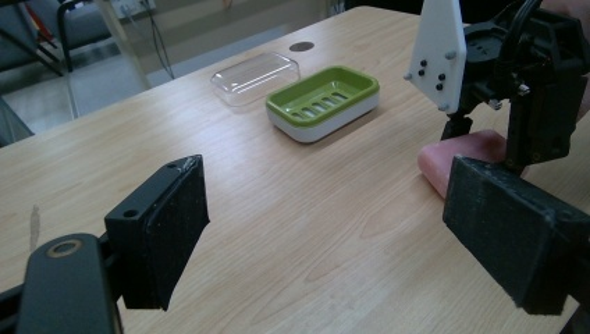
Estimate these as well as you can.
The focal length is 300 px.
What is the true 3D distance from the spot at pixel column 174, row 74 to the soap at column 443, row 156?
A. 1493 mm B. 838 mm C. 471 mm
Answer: A
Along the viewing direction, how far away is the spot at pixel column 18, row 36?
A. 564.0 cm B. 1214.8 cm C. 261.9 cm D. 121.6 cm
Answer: C
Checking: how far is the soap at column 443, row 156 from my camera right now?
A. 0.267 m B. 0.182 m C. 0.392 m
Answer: A
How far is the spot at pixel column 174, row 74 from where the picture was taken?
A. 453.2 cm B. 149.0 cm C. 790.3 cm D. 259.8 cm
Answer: B
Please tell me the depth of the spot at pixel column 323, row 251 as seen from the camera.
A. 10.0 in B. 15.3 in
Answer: A
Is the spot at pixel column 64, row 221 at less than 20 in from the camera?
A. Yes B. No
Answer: A
